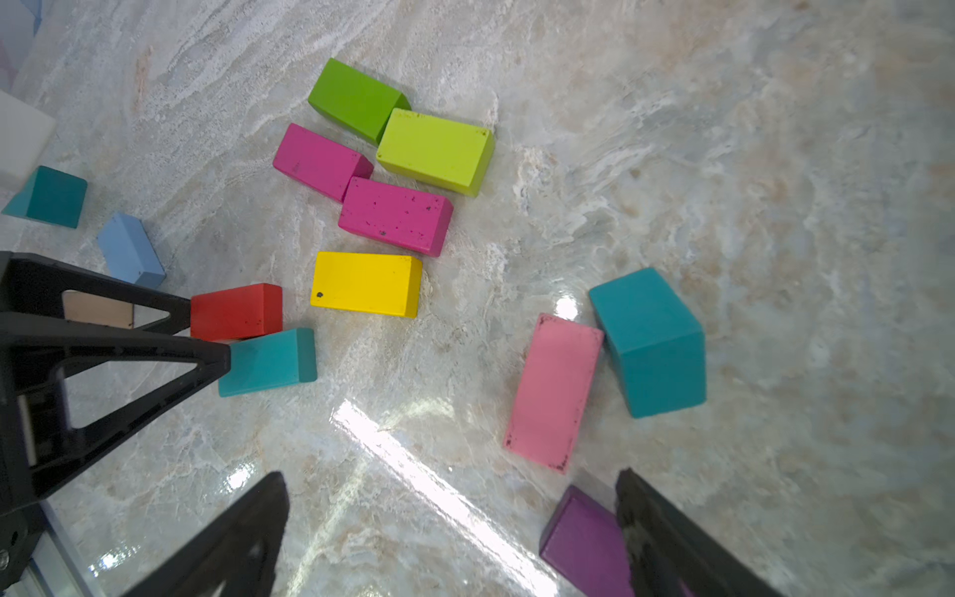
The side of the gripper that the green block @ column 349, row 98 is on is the left.
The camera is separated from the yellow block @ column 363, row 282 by eighteen centimetres.
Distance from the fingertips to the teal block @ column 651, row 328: nine centimetres.
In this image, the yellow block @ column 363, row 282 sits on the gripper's left.
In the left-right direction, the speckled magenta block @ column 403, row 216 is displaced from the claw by three centimetres left.
